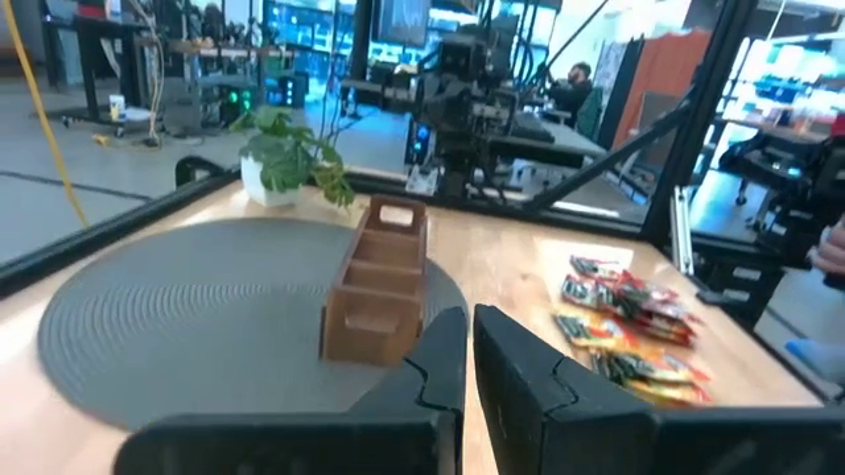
> After spinning the image half a turn, is the tea on the left-hand side? Return JSON.
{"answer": "yes"}
> For the shortest reach from an image edge to the tea, should the arm enter from the right or left edge? Return JSON.
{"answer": "right"}
